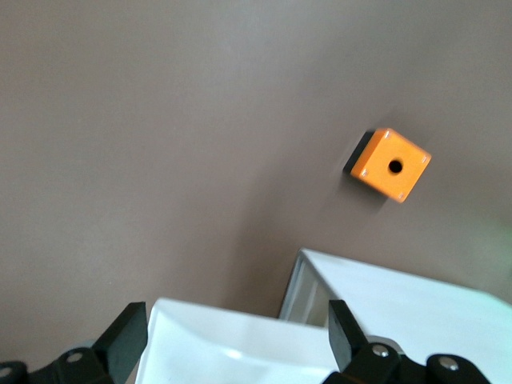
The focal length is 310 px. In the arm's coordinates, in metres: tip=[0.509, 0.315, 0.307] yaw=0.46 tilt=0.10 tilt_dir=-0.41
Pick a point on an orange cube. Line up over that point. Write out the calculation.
Orange cube: at (390, 162)
Going straight down, the gripper lands at: (235, 193)
Error right in the image ≈ 0.214 m
Error up in the image ≈ 0.047 m
Image right, in the arm's axes = (cos(yaw), sin(yaw)) = (cos(0.46), sin(0.46)) = (0.896, 0.444)
Image up, in the arm's axes = (-sin(yaw), cos(yaw)) = (-0.444, 0.896)
Move = error right × image right + error up × image up = 0.214 × (0.896, 0.444) + 0.047 × (-0.444, 0.896) = (0.171, 0.137) m
Target = tip + move = (0.509, 0.315) + (0.171, 0.137) = (0.680, 0.452) m
Length of the move = √(0.171² + 0.137²) = 0.219 m
Already lined up (within 0.02 m)? 0.219 ≥ 0.02, so no
